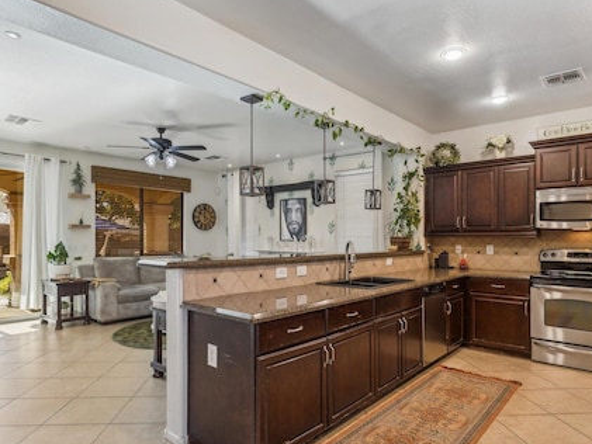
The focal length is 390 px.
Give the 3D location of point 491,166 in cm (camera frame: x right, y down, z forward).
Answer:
(231, -64, 476)

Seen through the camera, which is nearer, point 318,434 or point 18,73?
point 318,434

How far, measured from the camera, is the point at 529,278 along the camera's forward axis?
4.13 meters

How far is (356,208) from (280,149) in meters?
1.61

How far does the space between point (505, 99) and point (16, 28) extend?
4441 millimetres

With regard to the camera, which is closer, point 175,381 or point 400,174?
point 175,381

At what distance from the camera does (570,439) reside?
2487 millimetres

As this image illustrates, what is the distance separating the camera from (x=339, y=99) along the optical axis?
3.88 metres

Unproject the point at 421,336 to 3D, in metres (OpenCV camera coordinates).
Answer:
(1.15, 1.06, 3.57)

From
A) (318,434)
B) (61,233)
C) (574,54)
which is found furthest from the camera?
(61,233)

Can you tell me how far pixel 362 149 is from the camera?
6185 mm

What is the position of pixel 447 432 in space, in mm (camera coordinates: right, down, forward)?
(1015, 1411, 2551)

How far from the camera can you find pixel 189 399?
2.43 meters

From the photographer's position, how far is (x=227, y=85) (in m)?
2.99

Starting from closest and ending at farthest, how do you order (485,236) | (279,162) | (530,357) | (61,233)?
(530,357) < (485,236) < (61,233) < (279,162)

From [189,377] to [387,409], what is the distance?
150 cm

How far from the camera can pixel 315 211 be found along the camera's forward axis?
22.3ft

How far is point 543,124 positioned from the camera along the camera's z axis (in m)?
4.79

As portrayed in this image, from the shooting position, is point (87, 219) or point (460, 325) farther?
point (87, 219)

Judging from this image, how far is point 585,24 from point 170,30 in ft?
9.24

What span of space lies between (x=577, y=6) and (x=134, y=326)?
5.92 metres

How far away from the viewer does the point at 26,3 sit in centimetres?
201

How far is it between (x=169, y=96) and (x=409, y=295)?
10.4ft
